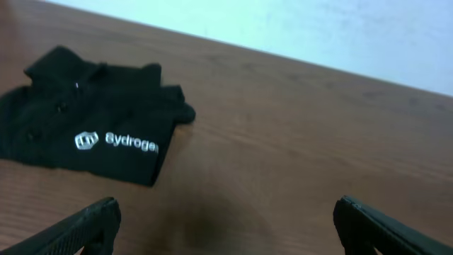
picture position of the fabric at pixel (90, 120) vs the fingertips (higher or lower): higher
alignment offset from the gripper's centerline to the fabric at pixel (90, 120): left 16.4 centimetres, down 4.0 centimetres
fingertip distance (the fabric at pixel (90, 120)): 24.4 centimetres
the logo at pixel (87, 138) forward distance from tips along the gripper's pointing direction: 15.0 centimetres
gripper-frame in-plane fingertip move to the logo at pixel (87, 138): left 15.5 centimetres, down 4.9 centimetres
